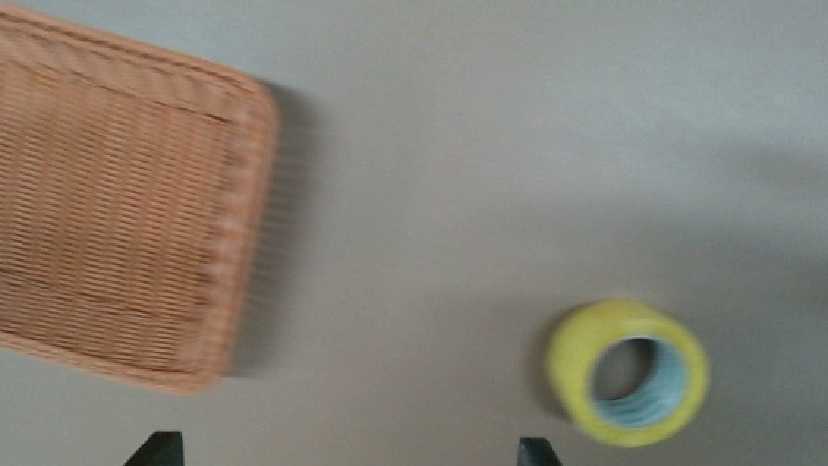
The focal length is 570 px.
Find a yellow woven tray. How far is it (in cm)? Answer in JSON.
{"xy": [91, 164], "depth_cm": 45.5}
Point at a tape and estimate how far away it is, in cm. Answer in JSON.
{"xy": [648, 415], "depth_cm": 46.4}
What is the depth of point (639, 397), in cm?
48.7
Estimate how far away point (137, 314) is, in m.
0.474
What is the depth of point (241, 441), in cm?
50.5
